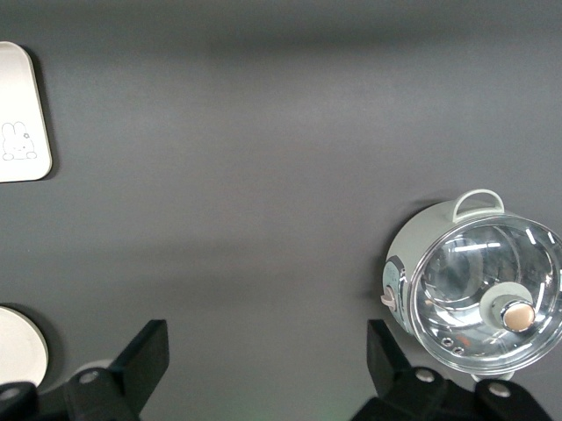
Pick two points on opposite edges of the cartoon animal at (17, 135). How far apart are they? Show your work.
Physical span: about 6.2 cm
Edge pixels: (17, 122), (19, 159)
Apparent span = sqrt((19 - 17)^2 + (159 - 122)^2) = 37 px
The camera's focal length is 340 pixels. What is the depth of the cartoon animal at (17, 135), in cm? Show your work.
Distance = focal length * physical span / apparent span = 340 * 6.2 / 37 = 57.0 cm
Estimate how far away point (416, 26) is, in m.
0.54
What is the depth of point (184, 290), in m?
0.63
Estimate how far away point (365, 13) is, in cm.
53.6
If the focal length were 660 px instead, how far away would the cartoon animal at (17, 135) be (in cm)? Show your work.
Distance = focal length * physical span / apparent span = 660 * 6.2 / 37 = 110.6 cm
